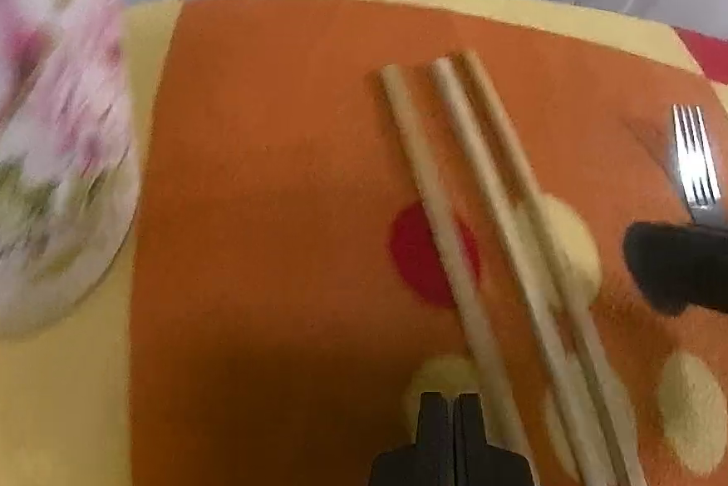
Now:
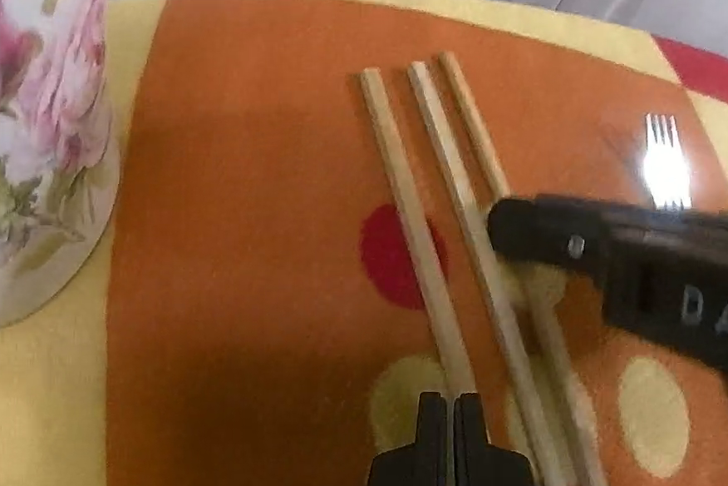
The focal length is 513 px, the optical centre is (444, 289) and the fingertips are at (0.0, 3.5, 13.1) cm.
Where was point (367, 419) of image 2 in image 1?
[401, 419]
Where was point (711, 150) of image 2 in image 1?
out of view
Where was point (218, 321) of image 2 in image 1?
[245, 325]
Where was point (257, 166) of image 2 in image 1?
[280, 169]
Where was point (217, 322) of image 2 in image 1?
[244, 326]
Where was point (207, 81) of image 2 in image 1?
[226, 86]
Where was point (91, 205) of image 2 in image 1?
[111, 210]
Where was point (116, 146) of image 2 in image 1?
[135, 153]
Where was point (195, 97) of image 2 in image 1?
[215, 102]
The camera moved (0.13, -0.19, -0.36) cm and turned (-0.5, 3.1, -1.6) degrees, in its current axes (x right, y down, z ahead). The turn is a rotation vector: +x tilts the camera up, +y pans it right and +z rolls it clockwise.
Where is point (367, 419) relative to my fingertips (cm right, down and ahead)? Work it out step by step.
In image 1: (401, 419)
Lens distortion: small
With the camera's turn undone = (401, 419) rotated by (0.5, -3.1, 1.6) degrees = (369, 413)
Disparity in y = 413 - 419 = -6 px, too small to triangulate
Depth by eye ≈ 13.3 cm
Right of the camera ≈ -2.1 cm
Down from the camera ≈ 3.5 cm
From the fingertips = (right, down, depth) - fingertips = (-2.1, 3.5, 13.3) - (0.0, 3.5, 13.1) = (-2.1, 0.0, 0.2) cm
Is that point where the fingertips would close? maybe
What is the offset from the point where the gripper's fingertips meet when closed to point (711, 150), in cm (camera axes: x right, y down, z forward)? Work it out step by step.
In image 1: out of view, so can't triangulate
Depth by eye ≈ 23.4 cm
Right of the camera ≈ 13.9 cm
Down from the camera ≈ -7.2 cm
From the fingertips = (right, down, depth) - fingertips = (13.9, -7.2, 23.4) - (0.0, 3.5, 13.1) = (13.9, -10.7, 10.3) cm
Is that point where the fingertips would close? no
